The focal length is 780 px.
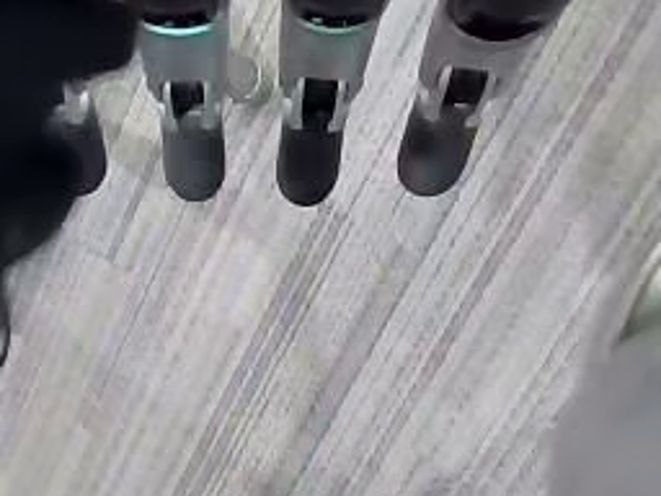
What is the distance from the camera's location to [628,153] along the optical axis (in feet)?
1.96

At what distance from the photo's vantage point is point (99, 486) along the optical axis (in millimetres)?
707

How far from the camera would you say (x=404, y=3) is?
2.135 feet

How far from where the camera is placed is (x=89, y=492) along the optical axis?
2.328 ft

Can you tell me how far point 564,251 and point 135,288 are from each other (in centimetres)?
35.9

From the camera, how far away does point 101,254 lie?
719mm

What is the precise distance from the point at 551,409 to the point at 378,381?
127 millimetres

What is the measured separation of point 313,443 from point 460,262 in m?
0.19

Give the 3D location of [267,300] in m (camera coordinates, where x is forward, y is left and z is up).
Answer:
(0.670, 0.055, -0.045)

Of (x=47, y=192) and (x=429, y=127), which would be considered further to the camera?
(x=429, y=127)

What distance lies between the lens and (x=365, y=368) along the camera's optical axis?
0.64 metres

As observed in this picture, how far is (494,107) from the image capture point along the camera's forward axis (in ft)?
2.05

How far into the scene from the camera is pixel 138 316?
704 mm

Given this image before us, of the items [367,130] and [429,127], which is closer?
[429,127]

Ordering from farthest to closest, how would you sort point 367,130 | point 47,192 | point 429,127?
point 367,130 > point 429,127 > point 47,192

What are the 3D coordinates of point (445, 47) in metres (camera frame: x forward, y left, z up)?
(0.132, -0.017, 0.031)

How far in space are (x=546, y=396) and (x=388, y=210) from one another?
0.599 feet

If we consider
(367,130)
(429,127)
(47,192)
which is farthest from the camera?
(367,130)

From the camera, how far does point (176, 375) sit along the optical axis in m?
0.69

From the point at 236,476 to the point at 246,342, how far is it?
12.0 centimetres

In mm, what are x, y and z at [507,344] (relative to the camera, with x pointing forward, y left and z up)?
(613, -129, -74)

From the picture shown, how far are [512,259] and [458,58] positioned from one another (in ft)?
1.63
